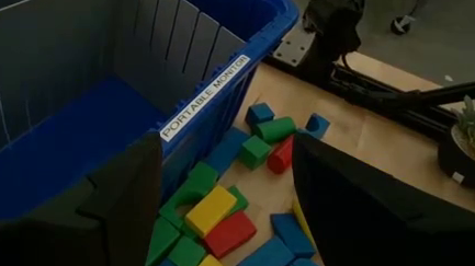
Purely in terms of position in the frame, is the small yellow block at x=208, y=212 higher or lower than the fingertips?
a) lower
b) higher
a
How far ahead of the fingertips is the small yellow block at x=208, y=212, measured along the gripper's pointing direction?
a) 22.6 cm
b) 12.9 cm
a
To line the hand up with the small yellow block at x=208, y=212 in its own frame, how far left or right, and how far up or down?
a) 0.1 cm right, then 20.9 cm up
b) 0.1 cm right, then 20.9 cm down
b
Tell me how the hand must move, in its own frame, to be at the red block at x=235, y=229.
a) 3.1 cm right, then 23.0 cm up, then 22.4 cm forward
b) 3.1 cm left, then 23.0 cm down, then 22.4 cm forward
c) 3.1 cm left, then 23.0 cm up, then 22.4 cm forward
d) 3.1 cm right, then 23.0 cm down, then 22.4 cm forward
d
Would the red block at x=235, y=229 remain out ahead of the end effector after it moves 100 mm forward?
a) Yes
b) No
a
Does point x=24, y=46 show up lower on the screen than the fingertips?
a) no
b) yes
a
